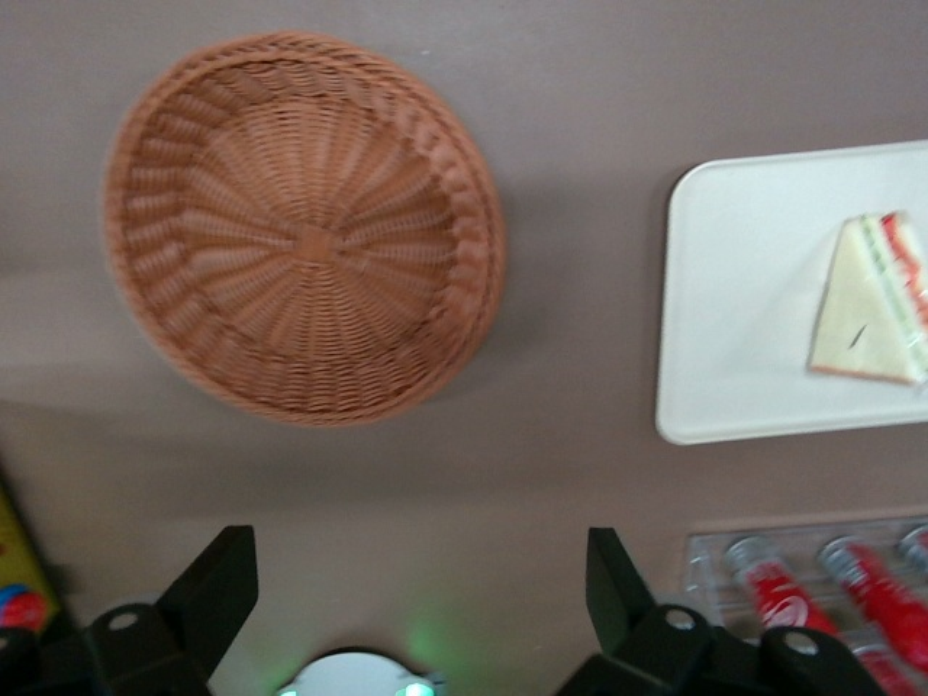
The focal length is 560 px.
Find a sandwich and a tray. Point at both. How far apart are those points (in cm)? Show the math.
Sandwich: pixel (870, 297), depth ≈ 44.9 cm
Tray: pixel (740, 290), depth ≈ 49.6 cm
Gap in the image plane ≈ 8.4 cm
Depth gap = 49.6 - 44.9 = 4.7 cm
Straight-line distance = sqrt(gap in the image plane^2 + depth gap^2) = sqrt(8.4^2 + 4.7^2) = 9.6 cm
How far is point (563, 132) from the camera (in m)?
0.437
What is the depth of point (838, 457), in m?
0.578
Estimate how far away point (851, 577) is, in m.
0.579
